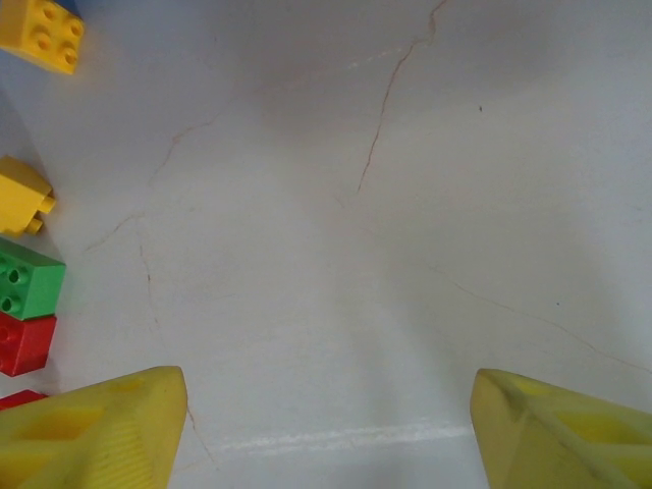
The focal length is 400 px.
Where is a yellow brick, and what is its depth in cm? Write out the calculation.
Pixel: (25, 193)
Edges: (28, 165), (28, 231)
Span in the image = 231 − 165 = 66 px
Actual span ≈ 3.9 cm
Depth = focal length × actual span ÷ span in the image = 400 × 3.9 ÷ 66 = 23.6 cm
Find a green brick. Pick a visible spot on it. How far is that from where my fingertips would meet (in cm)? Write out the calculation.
Where the fingertips would meet: pixel (329, 387), depth ≈ 9.4 cm
Green brick: pixel (31, 275), depth ≈ 21.3 cm
Forward = object depth − fingertip depth = 21.3 − 9.4 = 11.9 cm
Right of the fingertips ≈ -15.9 cm
Down from the fingertips ≈ -1.7 cm
Distance = √(forward² + right² + down²) = √(11.9² + (-15.9)² + (-1.7)²) = 19.9 cm
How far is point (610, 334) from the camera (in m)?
0.162
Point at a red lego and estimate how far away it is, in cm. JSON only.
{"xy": [25, 340], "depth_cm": 21.8}
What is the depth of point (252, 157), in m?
0.202
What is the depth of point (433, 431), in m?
0.179
